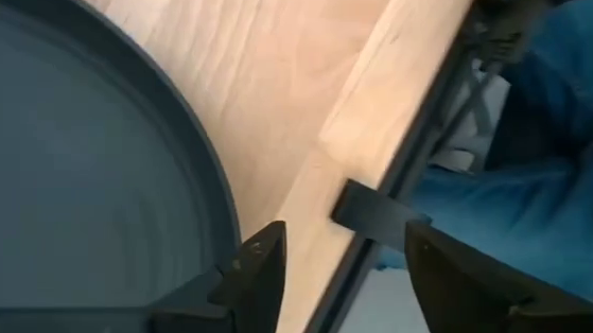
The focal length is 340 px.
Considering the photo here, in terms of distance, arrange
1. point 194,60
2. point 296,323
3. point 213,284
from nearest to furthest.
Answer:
1. point 213,284
2. point 194,60
3. point 296,323

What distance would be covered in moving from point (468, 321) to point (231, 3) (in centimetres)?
16.6

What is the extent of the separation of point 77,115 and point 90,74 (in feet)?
0.066

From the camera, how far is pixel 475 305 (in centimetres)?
6.5

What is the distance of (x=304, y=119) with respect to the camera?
0.599 ft

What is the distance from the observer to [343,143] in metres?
0.188

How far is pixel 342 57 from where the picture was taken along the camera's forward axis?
185mm

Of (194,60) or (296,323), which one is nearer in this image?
(194,60)

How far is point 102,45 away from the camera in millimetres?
135

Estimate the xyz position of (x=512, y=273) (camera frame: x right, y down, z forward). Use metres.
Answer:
(0.044, 0.022, 0.066)

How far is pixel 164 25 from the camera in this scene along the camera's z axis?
0.542ft

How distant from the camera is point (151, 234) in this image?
0.543 ft

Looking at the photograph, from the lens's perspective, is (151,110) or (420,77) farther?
(420,77)

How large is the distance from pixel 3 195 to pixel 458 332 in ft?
0.600

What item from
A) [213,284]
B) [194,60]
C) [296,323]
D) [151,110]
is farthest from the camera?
[296,323]

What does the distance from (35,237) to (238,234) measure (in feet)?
0.299

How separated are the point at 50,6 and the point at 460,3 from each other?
201 millimetres

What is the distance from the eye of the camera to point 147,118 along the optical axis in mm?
153

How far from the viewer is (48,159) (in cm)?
15.5

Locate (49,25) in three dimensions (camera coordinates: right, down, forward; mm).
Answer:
(-93, -53, 135)

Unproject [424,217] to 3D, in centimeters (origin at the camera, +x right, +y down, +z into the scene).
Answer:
(7.5, 3.0, 19.6)

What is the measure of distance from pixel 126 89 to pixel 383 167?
13.3 cm
